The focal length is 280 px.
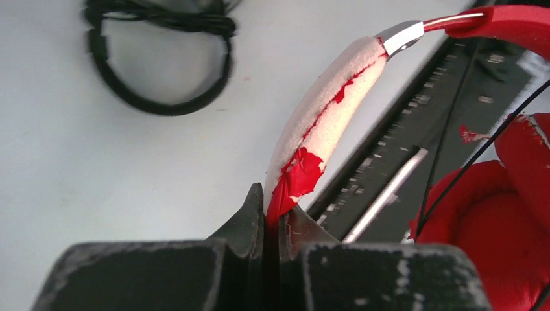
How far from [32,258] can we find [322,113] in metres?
0.441

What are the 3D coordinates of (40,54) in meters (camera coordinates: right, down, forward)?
(-0.278, -0.120, 0.325)

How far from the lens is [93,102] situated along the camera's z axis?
1.105 feet

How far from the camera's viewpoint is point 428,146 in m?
0.383

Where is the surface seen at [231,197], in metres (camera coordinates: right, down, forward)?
(-0.059, 0.054, 0.367)

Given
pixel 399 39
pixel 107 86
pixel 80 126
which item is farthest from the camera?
pixel 80 126

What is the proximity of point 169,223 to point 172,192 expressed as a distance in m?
0.043

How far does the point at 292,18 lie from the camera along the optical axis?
1.136 feet

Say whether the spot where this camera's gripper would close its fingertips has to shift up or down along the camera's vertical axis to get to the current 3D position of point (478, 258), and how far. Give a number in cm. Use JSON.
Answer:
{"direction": "down", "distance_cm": 3.7}

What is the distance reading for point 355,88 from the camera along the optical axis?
9.2cm

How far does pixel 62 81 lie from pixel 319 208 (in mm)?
358

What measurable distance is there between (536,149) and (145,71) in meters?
0.365

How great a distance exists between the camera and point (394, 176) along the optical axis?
0.384m

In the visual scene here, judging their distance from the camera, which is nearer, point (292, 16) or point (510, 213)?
point (510, 213)

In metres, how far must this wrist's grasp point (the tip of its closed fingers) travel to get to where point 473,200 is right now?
0.121

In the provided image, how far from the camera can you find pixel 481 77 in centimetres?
37.7

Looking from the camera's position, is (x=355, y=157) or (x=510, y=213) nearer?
(x=510, y=213)

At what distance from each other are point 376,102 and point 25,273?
50.5cm

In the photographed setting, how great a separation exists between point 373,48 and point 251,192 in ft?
0.251

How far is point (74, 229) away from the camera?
1.156 ft

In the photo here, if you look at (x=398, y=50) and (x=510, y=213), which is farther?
(x=510, y=213)

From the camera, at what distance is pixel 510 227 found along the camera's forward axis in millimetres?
145

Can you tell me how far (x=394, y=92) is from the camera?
1.216 ft

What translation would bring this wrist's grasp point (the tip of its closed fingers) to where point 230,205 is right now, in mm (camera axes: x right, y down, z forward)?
(-59, 46, 219)

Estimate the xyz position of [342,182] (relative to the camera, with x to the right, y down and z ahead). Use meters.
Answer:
(0.090, 0.035, 0.380)

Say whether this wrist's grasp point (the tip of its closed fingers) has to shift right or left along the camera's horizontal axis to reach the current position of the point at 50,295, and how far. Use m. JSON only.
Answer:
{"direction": "left", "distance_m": 0.024}

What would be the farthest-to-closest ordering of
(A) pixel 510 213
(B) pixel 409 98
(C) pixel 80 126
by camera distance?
(B) pixel 409 98 → (C) pixel 80 126 → (A) pixel 510 213
